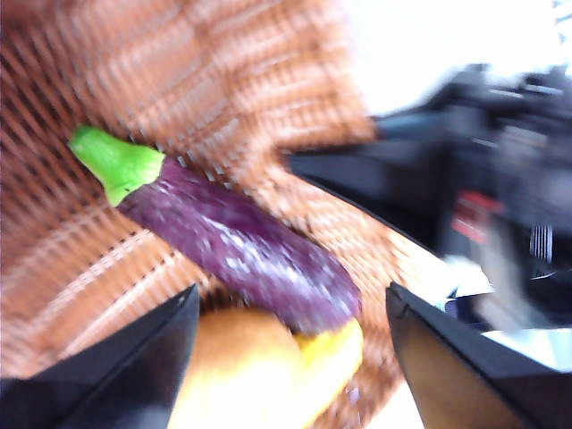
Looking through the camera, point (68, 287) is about 7.3 inches away.
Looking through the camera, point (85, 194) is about 7.0 inches away.
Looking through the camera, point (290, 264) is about 7.9 inches away.
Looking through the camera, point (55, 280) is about 7.1 inches away.
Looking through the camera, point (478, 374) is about 2.7 inches away.
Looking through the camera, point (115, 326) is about 7.8 inches away.
